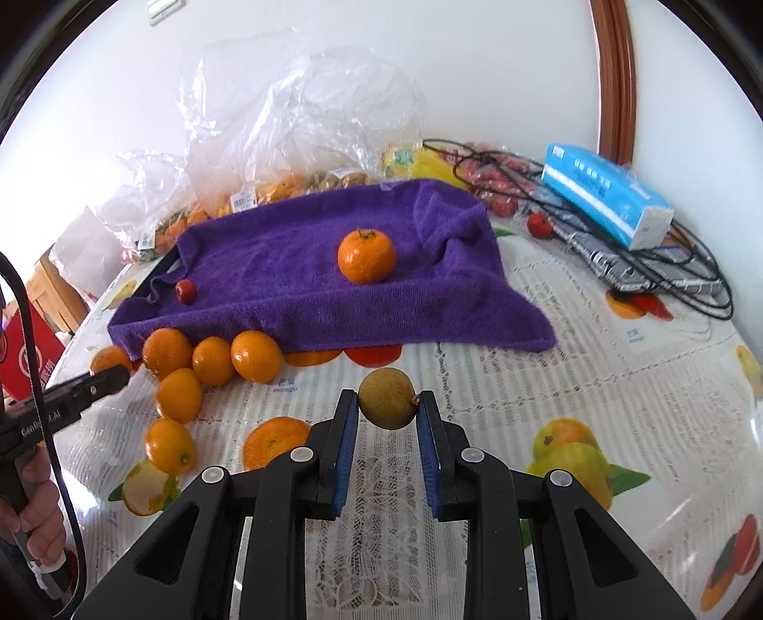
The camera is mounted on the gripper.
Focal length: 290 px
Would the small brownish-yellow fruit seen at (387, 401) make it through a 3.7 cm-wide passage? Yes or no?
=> yes
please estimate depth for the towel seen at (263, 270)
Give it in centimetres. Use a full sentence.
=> The towel seen at (263, 270) has a depth from the camera of 27.0 cm.
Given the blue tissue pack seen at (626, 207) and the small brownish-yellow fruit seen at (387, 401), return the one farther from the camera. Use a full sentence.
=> Between the blue tissue pack seen at (626, 207) and the small brownish-yellow fruit seen at (387, 401), the one lying at greater depth is the blue tissue pack.
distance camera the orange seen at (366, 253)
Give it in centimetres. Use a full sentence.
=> From the viewpoint of this photo, the orange seen at (366, 253) is 20.7 cm away.
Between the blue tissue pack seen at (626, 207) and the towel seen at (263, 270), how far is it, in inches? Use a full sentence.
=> From the towel seen at (263, 270) to the blue tissue pack seen at (626, 207) it is 14.5 in.
